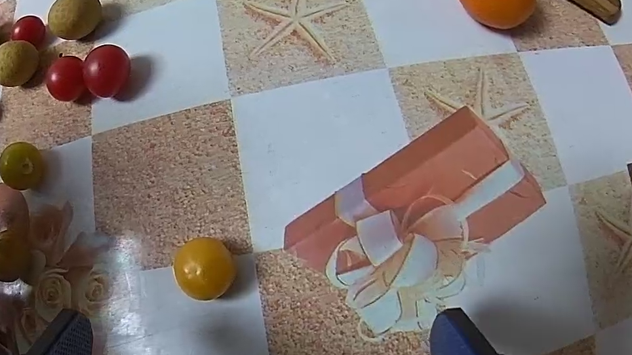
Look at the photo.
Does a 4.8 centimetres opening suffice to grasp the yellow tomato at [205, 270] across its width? yes
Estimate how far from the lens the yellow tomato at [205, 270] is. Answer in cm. around 13.2 centimetres
